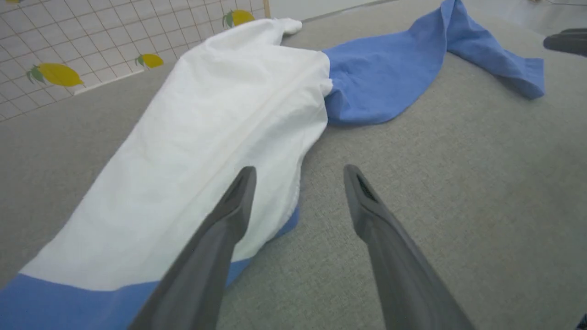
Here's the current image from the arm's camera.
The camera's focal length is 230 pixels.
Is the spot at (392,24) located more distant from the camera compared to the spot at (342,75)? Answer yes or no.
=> yes
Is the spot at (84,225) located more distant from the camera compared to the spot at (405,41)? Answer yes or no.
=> no
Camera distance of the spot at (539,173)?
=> 192 mm
